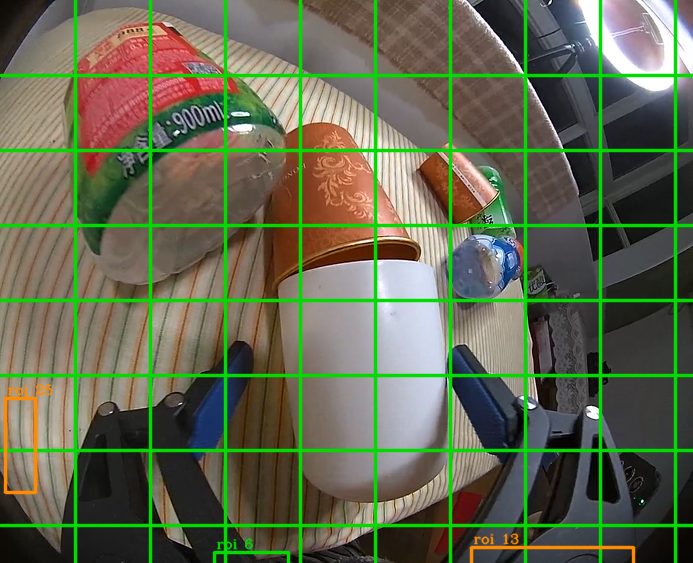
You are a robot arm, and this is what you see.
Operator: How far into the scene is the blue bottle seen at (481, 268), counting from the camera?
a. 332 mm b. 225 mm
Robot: b
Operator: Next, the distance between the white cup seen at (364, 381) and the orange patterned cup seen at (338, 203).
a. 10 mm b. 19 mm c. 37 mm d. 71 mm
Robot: d
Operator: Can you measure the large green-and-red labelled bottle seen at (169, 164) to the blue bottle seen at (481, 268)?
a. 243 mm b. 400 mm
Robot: a
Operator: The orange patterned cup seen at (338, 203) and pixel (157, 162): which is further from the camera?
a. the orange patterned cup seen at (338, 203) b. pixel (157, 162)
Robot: a
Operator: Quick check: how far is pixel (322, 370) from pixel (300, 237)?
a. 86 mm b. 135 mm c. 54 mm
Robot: c
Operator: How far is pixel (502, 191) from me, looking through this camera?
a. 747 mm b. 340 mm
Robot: b
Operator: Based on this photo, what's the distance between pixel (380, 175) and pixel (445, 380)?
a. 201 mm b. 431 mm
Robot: a
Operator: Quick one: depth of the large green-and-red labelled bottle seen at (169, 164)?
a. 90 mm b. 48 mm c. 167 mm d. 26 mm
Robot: b
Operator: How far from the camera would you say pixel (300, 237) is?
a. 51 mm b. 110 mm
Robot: b
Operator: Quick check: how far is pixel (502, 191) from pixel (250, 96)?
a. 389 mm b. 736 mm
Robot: a
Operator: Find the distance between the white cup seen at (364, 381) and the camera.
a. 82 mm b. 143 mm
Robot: a
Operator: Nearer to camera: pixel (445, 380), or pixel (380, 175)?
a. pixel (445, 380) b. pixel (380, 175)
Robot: a
